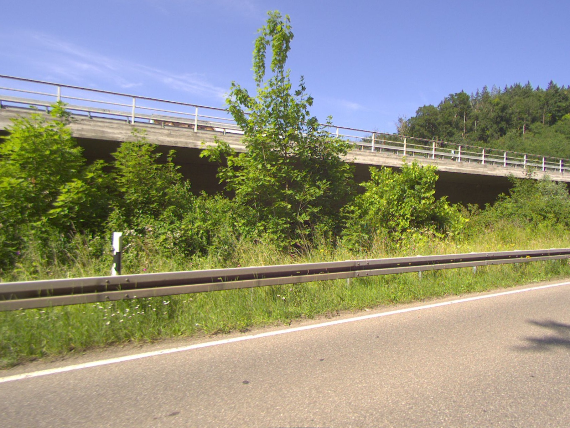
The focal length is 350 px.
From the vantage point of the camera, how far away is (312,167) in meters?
11.1

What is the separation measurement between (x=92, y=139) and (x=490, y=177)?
26.4 metres

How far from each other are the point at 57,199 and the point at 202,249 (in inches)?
141

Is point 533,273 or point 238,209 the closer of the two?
point 533,273

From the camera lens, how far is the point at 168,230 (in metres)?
8.27

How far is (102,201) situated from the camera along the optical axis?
9273mm

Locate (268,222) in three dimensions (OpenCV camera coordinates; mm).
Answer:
(-551, 264, 11961)

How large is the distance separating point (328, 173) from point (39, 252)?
303 inches

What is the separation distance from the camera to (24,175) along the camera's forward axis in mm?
7771

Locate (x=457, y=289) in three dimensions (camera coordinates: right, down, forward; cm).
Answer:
(353, 147, 697)

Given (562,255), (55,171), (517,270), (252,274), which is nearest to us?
(252,274)

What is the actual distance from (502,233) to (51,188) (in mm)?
15266

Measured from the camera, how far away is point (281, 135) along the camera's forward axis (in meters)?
10.4

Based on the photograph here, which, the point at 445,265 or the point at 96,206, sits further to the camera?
the point at 96,206

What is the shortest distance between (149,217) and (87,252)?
1494mm

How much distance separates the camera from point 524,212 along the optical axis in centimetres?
1744

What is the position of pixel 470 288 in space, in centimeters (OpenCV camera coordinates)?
(388, 149, 715)

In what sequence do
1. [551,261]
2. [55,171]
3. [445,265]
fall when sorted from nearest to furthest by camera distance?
[445,265], [55,171], [551,261]

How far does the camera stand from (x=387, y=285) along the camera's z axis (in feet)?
21.2

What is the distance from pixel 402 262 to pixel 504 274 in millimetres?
3381

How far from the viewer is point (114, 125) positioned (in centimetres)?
1322

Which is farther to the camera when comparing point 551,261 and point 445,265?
point 551,261

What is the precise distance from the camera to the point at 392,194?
12171 mm
